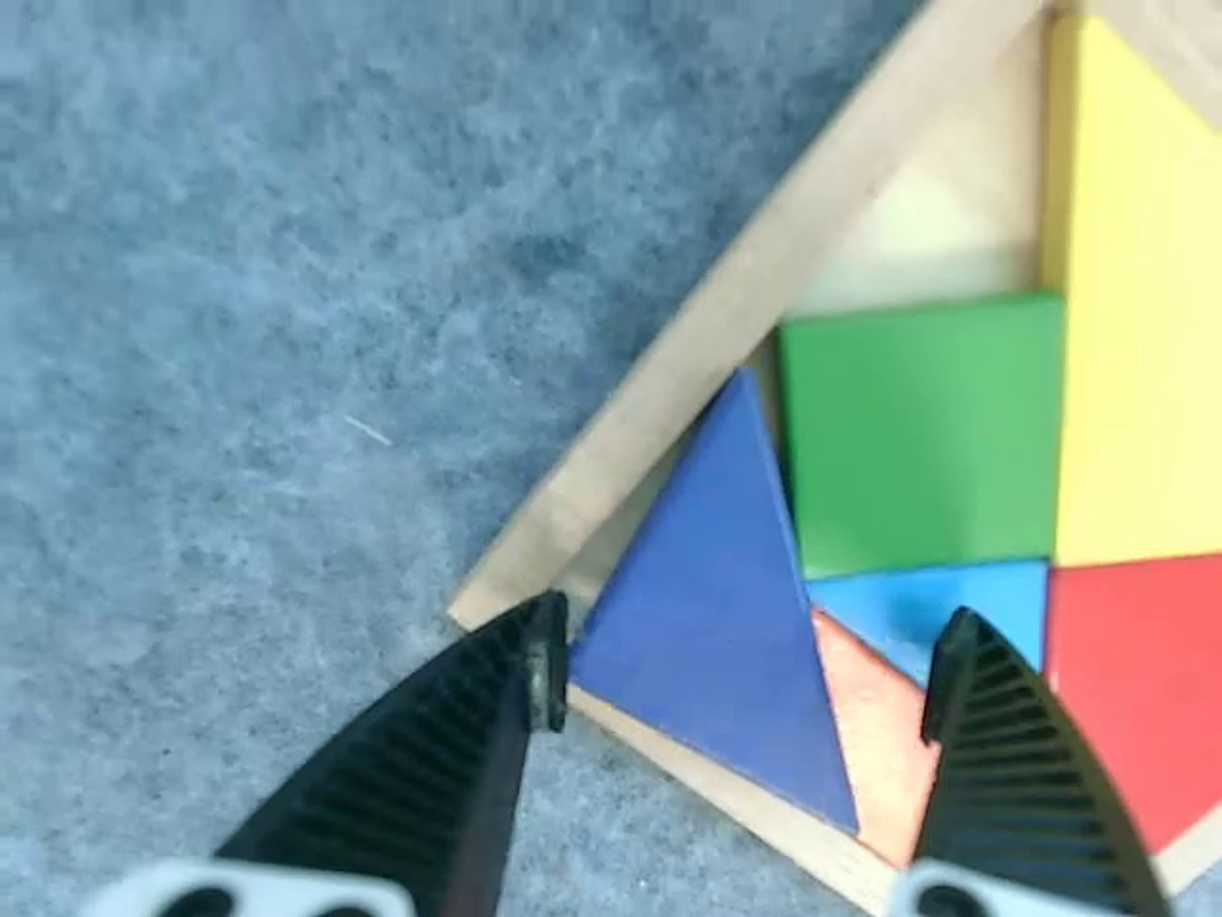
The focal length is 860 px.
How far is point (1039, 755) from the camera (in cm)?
9.1
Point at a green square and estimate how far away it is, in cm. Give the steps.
Position in the image: (917, 430)
Edges: (790, 449), (1058, 422)
Apparent size = √((1058 - 790)² + (449 - 422)²) = 269 px
Real size ≈ 3.5 cm
Depth = focal length · real size / apparent size = 860 · 3.5 / 269 = 11.2 cm
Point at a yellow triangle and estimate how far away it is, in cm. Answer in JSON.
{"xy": [1137, 287], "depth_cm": 10.7}
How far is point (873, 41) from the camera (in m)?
0.11
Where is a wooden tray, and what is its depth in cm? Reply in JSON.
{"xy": [749, 268], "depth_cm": 10.9}
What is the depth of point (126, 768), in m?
0.14
